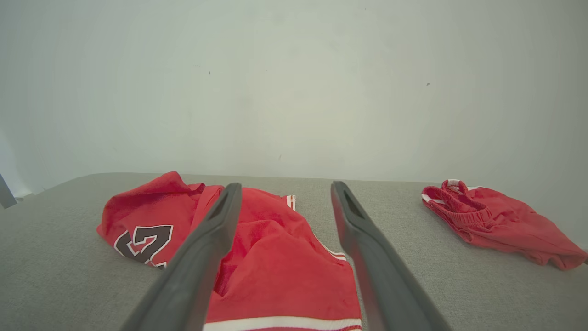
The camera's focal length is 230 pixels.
> Which is farther from the spot the photo was taken from, the point at 118,275 or the point at 272,114?
point at 272,114
> Any idea how far the point at 534,144 is from the point at 330,268? I need it in millimetres. Number only.
693
> Depth reading at the point at 330,268? I need it in millimetres. Number only.
250
> Please compute the straight-line distance between the point at 118,275 and the point at 103,50. I need it in millimetres. Number only.
726
> distance the point at 272,114 and the point at 108,309
I need it in millimetres. Number only.
542
> Compared with the point at 108,309, is the point at 103,50 closer to the camera? True or false?
False.
> Work out how far the point at 534,144 is from the camera's viewpoint. I need it in millimetres. Number only.
554
